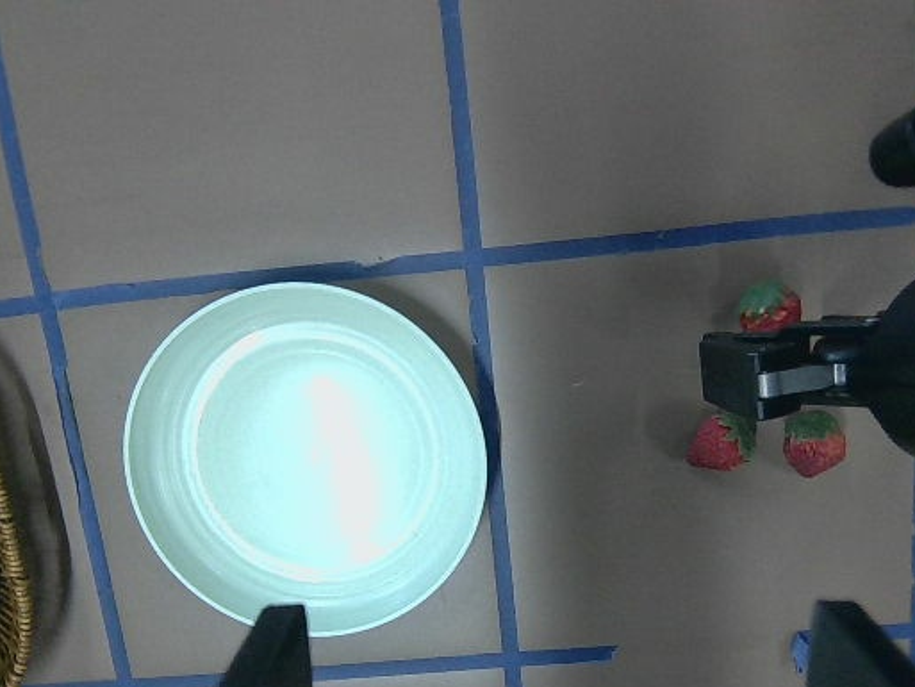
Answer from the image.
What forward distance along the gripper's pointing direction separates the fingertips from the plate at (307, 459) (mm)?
The plate at (307, 459) is 300mm ahead.
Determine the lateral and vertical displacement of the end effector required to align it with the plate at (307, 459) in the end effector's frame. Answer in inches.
Move the gripper 4.9in left and 1.7in down.
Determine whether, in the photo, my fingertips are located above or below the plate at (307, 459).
The fingertips appear below the plate at (307, 459) in the photo.
